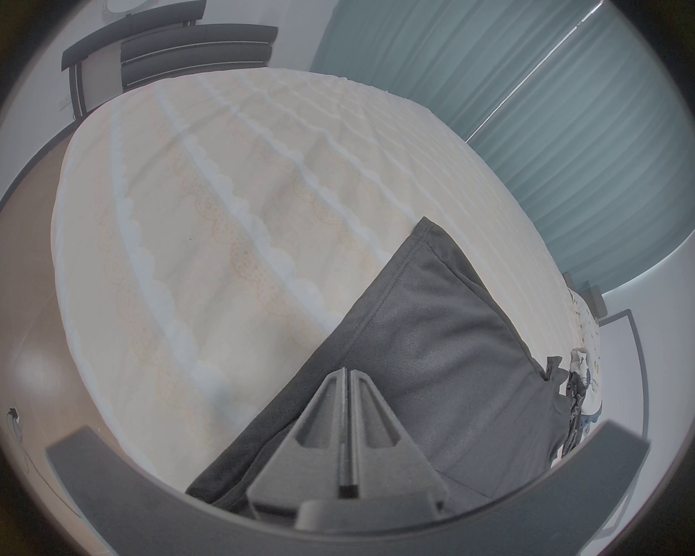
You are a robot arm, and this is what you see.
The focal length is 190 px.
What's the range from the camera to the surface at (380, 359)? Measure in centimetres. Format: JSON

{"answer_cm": 11.6}

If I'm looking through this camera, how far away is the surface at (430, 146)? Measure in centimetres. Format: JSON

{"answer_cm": 38.5}

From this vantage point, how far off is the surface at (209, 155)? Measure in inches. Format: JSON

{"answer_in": 5.1}

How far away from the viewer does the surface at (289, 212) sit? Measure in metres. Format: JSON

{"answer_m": 0.140}

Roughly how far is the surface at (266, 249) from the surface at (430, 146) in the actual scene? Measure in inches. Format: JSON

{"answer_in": 19.1}

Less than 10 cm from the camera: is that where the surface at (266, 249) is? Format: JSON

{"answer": false}

